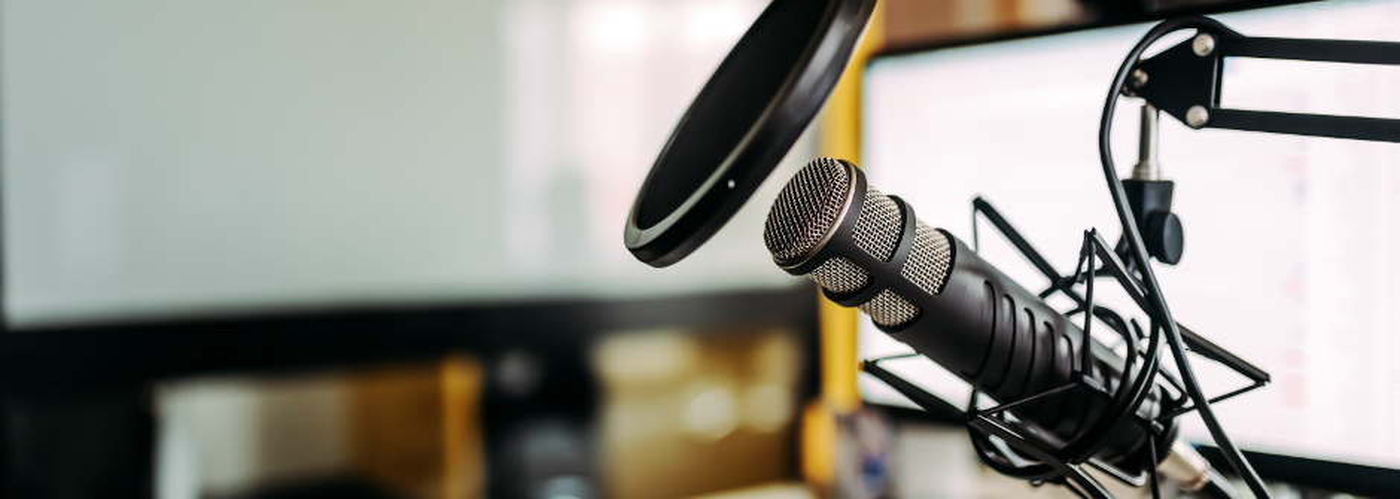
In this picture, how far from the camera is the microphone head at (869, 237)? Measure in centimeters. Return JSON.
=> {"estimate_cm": 42.0}
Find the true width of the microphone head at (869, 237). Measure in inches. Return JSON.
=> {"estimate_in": 1.9}
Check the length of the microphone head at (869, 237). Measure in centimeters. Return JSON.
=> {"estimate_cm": 8.1}
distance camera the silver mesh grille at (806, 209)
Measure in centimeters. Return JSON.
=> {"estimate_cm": 41.7}
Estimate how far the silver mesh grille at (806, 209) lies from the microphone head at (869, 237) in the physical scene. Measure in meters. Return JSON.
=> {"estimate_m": 0.030}
